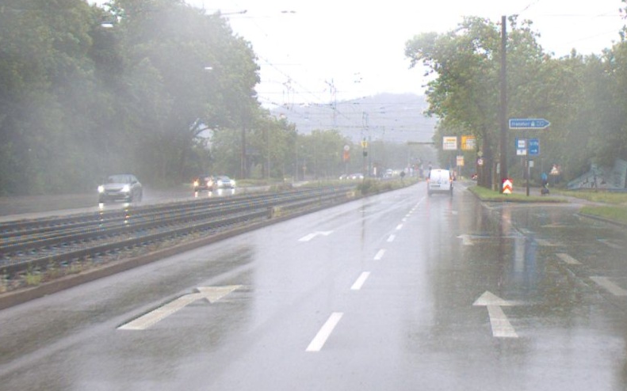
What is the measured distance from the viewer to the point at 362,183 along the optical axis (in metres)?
79.3

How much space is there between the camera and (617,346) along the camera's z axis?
35816 millimetres

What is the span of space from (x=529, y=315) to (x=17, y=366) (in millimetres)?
68040

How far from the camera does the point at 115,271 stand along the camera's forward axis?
18808 mm

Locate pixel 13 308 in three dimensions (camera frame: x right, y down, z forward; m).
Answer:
(-3.20, 1.16, 14.33)

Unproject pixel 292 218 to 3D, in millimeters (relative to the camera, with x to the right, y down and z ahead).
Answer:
(-654, 677, 40693)

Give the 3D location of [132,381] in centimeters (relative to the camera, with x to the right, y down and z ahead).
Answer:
(-135, 134, 992)

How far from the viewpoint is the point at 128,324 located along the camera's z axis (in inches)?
524

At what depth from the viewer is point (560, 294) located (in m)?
76.1

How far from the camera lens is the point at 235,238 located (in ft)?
94.5

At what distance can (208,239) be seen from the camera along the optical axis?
27.5m

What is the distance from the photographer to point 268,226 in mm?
34974

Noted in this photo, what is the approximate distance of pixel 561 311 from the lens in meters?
76.0

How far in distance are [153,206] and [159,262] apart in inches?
1202
